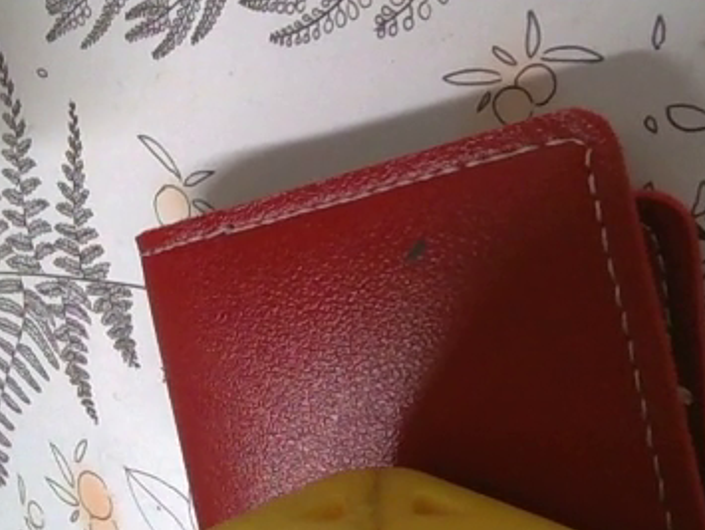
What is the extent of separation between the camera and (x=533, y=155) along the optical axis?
7.4cm

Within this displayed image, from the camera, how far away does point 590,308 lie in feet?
0.247

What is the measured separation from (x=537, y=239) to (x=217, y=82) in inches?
2.10

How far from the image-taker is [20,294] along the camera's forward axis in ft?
0.474

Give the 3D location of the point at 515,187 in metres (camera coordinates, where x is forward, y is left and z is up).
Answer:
(0.075, -0.016, 0.008)

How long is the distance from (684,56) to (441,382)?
4.2cm

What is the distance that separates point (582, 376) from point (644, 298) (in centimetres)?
1.0

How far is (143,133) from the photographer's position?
0.117m

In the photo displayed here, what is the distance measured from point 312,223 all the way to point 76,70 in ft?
0.190

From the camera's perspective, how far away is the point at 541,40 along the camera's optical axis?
0.262 feet

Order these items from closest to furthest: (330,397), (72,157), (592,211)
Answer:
(592,211)
(330,397)
(72,157)

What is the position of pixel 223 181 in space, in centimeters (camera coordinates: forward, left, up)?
(11.0, 1.8, 1.2)

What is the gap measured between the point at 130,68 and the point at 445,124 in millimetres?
54

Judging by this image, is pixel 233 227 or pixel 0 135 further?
pixel 0 135

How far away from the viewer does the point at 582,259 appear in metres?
0.074

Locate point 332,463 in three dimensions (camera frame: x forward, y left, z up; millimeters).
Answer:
(96, 2, -24)

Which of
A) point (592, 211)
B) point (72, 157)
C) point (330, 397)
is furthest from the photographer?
point (72, 157)

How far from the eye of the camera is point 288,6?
97 mm

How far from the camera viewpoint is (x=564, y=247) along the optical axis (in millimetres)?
75

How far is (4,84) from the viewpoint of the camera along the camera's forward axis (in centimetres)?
13.5

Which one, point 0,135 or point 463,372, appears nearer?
point 463,372

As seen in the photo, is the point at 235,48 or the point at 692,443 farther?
the point at 235,48
